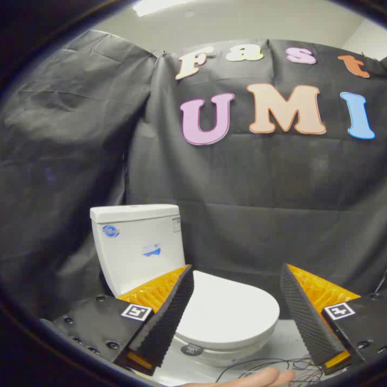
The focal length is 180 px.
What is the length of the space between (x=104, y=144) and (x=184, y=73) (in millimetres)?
675

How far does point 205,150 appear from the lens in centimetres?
84.9

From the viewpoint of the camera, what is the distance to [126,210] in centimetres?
54.1

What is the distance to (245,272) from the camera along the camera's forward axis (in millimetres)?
713

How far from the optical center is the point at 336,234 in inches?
22.28

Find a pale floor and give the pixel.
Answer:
(288, 341)

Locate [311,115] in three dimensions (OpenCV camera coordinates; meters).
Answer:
(0.498, -0.420, 0.587)

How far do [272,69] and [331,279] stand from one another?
1261mm

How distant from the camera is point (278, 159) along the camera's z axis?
68.9cm

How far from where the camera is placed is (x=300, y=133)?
0.630 meters

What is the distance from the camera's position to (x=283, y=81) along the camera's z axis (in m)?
0.625

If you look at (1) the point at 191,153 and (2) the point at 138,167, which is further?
(2) the point at 138,167

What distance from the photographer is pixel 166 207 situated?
679mm

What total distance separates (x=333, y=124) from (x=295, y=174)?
13.68 inches

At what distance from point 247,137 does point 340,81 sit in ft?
2.181

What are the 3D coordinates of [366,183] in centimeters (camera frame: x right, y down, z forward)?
(75.8, -6.6, 50.6)

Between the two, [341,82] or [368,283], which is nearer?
[368,283]

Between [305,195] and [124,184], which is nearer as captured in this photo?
[305,195]
